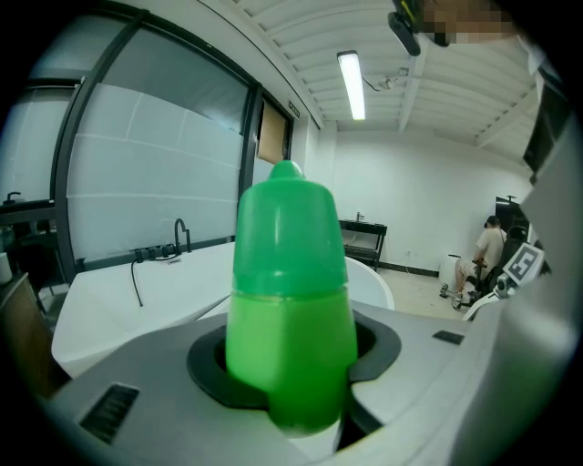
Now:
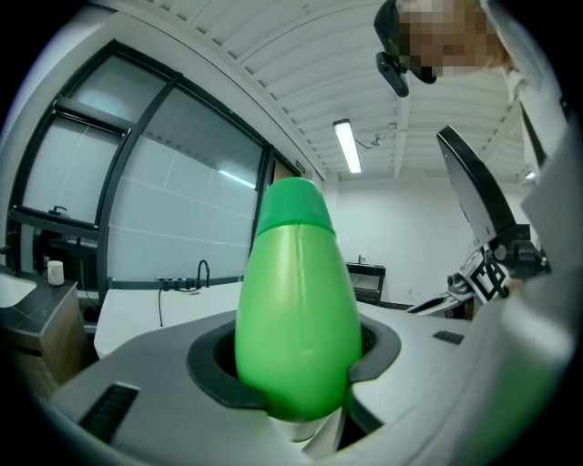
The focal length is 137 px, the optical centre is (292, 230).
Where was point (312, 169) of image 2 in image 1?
[308, 114]
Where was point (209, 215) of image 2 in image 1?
[183, 164]
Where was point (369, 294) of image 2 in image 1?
[367, 253]
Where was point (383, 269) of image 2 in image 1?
[383, 228]
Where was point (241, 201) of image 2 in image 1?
[224, 147]
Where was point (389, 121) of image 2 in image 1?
[400, 65]
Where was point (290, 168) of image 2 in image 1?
[281, 112]
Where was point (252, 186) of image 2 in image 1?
[237, 129]
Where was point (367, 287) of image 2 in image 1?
[366, 246]
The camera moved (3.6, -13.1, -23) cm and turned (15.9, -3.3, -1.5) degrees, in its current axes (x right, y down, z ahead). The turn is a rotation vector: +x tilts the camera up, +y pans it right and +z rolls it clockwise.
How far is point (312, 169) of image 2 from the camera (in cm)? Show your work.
In image 1: (308, 114)
Lens distortion: too large to triangulate
Estimated depth ≈ 259.4 cm
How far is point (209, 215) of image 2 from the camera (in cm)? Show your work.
In image 1: (183, 164)
Lens distortion: too large to triangulate
Estimated depth ≈ 128.2 cm
